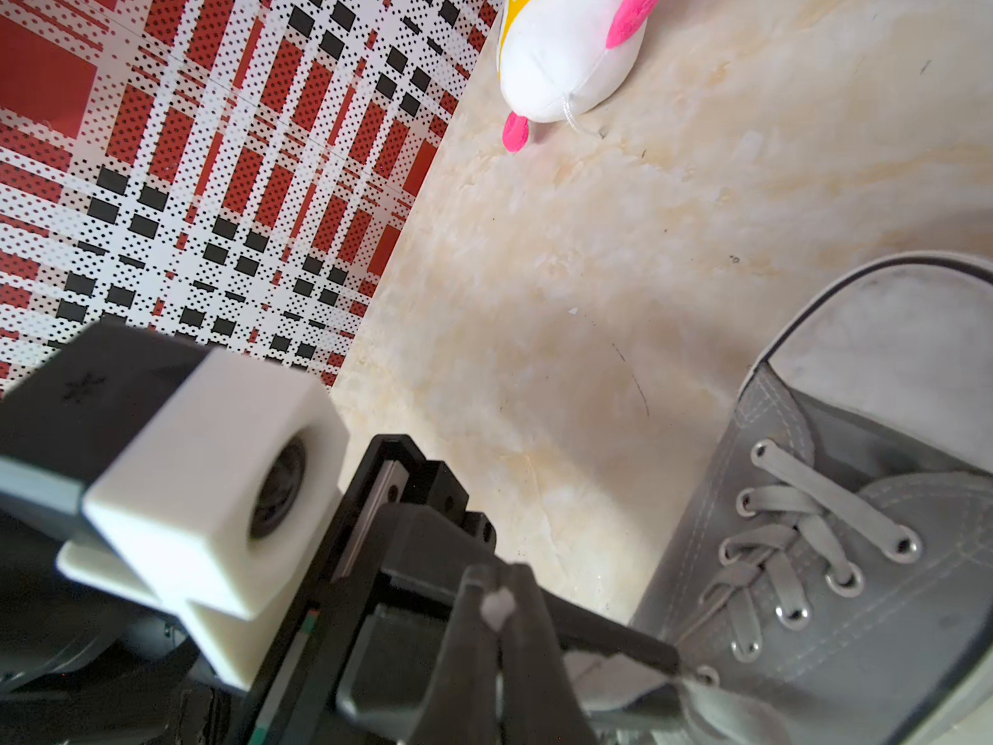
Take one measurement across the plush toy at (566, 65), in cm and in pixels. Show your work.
Real size ≈ 9.1 cm
Edges: (497, 65), (632, 65)
Size in pixels = 632 - 497 = 135 px
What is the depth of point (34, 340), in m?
0.456
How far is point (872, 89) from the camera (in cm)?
18.6
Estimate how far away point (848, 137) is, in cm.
18.8
